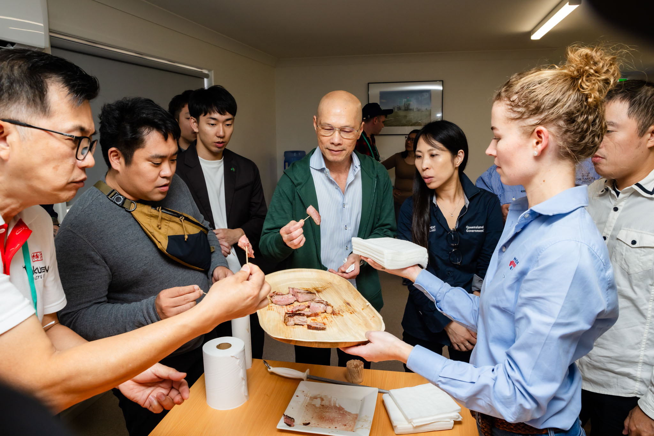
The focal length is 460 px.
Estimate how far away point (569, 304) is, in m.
0.863
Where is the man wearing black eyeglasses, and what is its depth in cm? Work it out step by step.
Location: (337, 206)
Edges: (320, 363), (339, 91)
Size in pixels = √((339 - 320)² + (363 - 91)²) = 273 px
Physical size ≈ 102.9 cm
Depth = focal length · physical size / size in pixels = 460 · 102.9 / 273 = 173.4 cm
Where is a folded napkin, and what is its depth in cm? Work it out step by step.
Location: (391, 252)
Edges: (352, 245), (428, 258)
Size in pixels = √((428 - 352)² + (258 - 245)²) = 77 px
Physical size ≈ 23.3 cm
Depth = focal length · physical size / size in pixels = 460 · 23.3 / 77 = 139.2 cm
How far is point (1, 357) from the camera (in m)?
0.739
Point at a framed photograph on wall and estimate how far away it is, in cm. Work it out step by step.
Location: (407, 104)
Edges: (368, 102), (442, 104)
Size in pixels = √((442 - 368)² + (104 - 102)²) = 74 px
Physical size ≈ 79.5 cm
Depth = focal length · physical size / size in pixels = 460 · 79.5 / 74 = 494.2 cm
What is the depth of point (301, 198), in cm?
172.0
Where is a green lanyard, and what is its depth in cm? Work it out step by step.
Location: (29, 273)
Edges: (25, 241), (37, 315)
Size in pixels = √((37 - 25)² + (315 - 241)²) = 75 px
Physical size ≈ 15.2 cm
Depth = focal length · physical size / size in pixels = 460 · 15.2 / 75 = 93.2 cm
